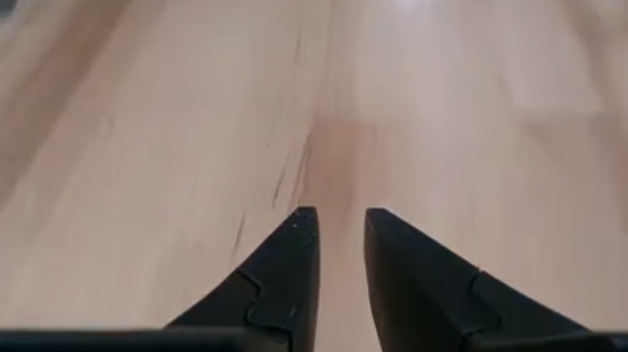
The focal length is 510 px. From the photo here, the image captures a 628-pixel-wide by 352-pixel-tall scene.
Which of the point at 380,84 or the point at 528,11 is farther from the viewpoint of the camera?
the point at 528,11

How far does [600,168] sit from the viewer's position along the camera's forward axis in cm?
21.8

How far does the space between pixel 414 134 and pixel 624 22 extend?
0.159 meters

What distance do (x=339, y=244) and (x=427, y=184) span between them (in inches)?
1.81

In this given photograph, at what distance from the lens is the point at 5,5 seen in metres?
0.263

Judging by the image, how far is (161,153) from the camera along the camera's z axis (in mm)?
212

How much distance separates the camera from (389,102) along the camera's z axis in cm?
23.7

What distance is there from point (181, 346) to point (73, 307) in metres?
0.159

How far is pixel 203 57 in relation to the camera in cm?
25.1

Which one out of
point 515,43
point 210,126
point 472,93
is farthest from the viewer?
point 515,43

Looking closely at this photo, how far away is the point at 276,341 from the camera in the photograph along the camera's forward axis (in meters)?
0.056

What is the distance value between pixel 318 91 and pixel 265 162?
0.162 feet

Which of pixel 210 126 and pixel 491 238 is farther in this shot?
pixel 210 126

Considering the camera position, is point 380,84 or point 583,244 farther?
point 380,84

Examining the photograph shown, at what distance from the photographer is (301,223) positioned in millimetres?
97

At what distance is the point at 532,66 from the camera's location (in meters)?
0.258

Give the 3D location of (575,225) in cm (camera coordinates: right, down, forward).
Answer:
(10.1, 1.9, 20.1)

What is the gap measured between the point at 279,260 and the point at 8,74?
22.0cm

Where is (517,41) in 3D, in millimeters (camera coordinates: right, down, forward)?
(108, -72, 271)

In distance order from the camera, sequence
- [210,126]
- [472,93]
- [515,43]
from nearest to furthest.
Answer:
[210,126] → [472,93] → [515,43]

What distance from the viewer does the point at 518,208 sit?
0.670 ft

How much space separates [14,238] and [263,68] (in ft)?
0.428

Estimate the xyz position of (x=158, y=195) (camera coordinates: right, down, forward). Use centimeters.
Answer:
(-6.1, 0.8, 19.9)
